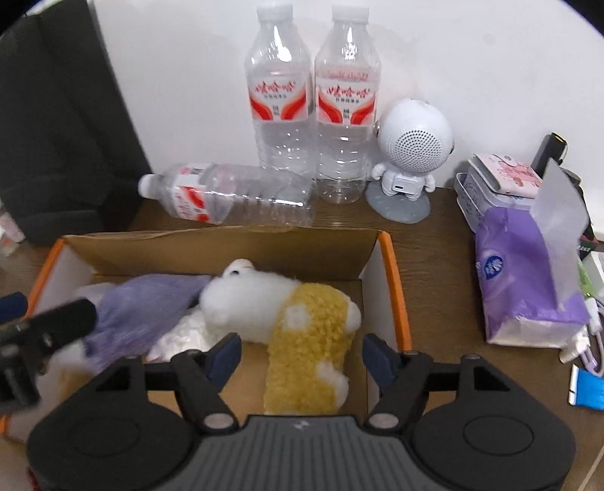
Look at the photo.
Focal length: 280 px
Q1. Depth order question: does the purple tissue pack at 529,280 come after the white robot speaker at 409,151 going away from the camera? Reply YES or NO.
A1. NO.

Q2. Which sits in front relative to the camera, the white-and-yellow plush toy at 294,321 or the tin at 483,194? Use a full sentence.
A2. Between the tin at 483,194 and the white-and-yellow plush toy at 294,321, the nearer to the camera turns out to be the white-and-yellow plush toy.

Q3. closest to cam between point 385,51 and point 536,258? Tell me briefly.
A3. Depth-wise, of point 385,51 and point 536,258, the nearer is point 536,258.

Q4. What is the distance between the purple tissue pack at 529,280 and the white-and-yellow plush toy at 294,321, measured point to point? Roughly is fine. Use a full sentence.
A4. Taking depth into account, the purple tissue pack at 529,280 and the white-and-yellow plush toy at 294,321 are 197 mm apart.

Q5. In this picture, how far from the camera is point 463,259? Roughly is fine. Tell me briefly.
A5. The range from the camera to point 463,259 is 274 mm.

